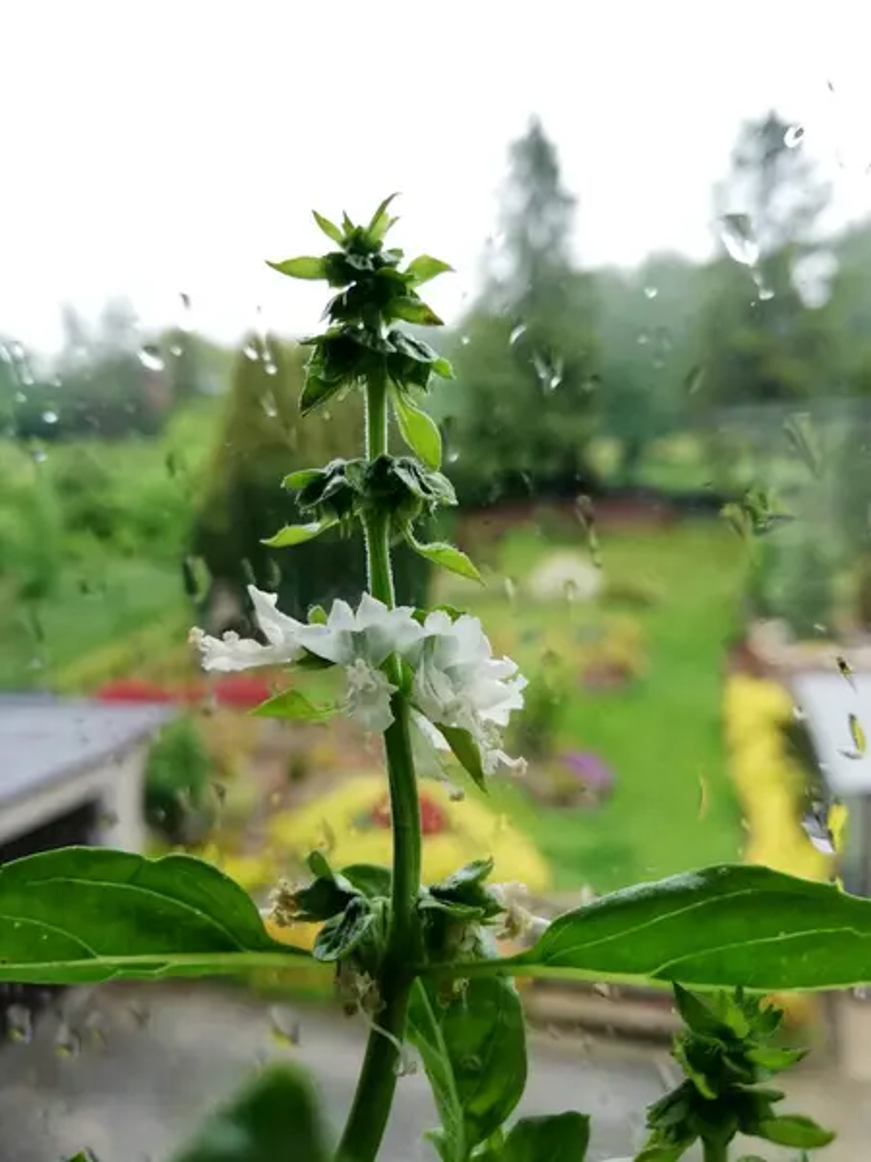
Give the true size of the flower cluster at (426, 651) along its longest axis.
It comes to about 3.1 cm.
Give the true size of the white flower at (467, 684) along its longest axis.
It comes to about 1.6 cm.
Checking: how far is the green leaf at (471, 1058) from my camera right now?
Somewhere near 20.4 cm.
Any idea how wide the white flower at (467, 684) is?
Best guess: 1.0 cm.
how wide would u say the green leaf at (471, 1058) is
Best guess: 1.0 cm.
